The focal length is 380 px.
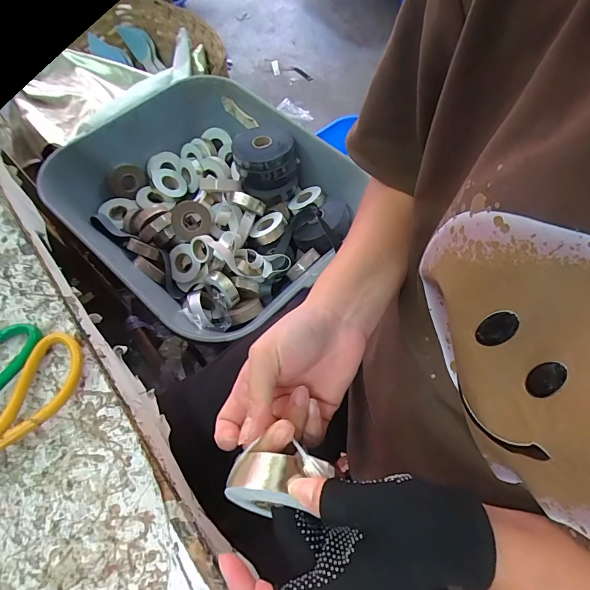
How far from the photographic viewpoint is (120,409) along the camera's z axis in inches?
12.91

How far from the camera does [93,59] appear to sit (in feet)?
4.20

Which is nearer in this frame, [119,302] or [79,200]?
[79,200]

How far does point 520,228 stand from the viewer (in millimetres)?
189

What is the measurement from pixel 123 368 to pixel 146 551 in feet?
0.68

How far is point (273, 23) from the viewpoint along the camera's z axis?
6.099 feet

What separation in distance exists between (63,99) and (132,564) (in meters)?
1.33

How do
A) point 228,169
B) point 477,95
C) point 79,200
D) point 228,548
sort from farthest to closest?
point 228,169 → point 79,200 → point 228,548 → point 477,95

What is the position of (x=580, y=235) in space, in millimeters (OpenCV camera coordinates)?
(131, -27, 176)

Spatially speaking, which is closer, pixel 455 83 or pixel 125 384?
pixel 455 83

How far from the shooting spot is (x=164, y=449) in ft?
1.23

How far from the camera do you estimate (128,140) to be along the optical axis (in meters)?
0.95

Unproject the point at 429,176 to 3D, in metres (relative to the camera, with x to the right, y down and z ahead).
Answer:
(0.099, -0.087, 0.281)

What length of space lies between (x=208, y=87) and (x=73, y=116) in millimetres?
539

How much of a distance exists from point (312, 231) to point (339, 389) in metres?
0.54

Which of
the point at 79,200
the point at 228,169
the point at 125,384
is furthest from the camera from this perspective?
the point at 228,169

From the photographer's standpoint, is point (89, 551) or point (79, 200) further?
point (79, 200)

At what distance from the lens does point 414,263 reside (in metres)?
0.33

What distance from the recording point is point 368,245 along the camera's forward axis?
1.046 ft

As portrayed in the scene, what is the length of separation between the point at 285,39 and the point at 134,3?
0.74 m

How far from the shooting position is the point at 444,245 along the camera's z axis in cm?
24.1

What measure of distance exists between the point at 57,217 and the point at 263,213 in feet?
1.34

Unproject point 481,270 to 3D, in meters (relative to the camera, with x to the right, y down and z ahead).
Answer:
(0.103, -0.014, 0.211)
